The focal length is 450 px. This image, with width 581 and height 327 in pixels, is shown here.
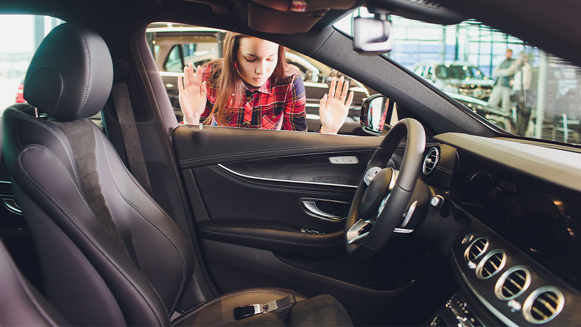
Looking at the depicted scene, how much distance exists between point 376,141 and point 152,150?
951 mm

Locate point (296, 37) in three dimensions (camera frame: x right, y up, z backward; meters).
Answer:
(0.02, 0.48, -1.69)

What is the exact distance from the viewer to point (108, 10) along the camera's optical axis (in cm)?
169

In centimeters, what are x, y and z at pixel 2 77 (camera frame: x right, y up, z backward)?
(-185, 55, -288)

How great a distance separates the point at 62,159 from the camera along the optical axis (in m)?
1.21

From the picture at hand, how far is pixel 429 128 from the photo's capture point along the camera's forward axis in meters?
1.69

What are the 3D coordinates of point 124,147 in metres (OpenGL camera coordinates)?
(-0.69, 0.07, -1.85)

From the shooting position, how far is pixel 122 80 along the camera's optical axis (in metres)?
1.83

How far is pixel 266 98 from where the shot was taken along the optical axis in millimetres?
2180

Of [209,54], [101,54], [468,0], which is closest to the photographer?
[468,0]

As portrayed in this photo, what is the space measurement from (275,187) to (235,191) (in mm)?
178

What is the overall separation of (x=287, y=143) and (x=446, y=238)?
81 centimetres

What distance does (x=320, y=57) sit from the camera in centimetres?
172

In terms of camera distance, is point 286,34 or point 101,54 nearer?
point 101,54

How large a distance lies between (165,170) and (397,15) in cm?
116

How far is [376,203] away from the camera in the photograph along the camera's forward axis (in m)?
1.31

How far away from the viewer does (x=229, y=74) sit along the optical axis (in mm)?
2156

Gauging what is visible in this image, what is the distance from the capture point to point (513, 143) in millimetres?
1419

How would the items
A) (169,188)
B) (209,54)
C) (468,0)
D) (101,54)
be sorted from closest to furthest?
(468,0) → (101,54) → (169,188) → (209,54)

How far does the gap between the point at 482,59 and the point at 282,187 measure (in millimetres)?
934

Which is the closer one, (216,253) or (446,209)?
(446,209)

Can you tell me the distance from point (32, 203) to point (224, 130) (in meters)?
0.96

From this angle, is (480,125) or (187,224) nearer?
(480,125)
